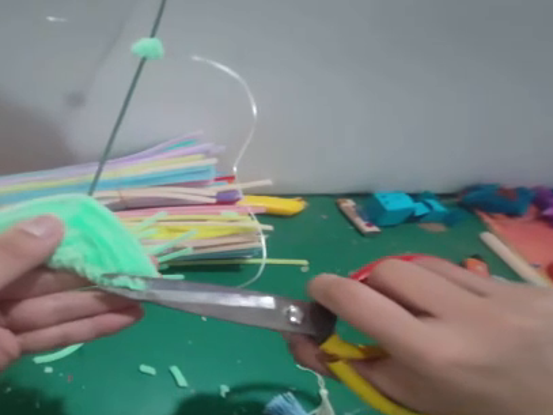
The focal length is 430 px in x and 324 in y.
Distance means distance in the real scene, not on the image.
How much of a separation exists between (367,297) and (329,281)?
1.8cm

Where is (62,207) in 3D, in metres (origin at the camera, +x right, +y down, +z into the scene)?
(-0.083, -0.002, 0.160)

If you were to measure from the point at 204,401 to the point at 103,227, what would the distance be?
21.9cm

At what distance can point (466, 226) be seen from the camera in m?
0.658

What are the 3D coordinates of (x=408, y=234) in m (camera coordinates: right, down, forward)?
(0.150, 0.049, 0.603)

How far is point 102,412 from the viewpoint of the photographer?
9.97 inches

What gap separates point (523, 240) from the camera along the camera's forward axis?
0.656 meters

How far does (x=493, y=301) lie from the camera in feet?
0.630

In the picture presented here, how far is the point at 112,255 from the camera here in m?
0.161

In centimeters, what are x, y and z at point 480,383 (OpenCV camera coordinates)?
(7.3, 8.7, 17.8)

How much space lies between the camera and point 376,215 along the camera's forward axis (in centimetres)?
60.1

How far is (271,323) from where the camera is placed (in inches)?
7.32

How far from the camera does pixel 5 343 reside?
0.447 ft

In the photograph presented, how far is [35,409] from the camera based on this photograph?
23.6 centimetres
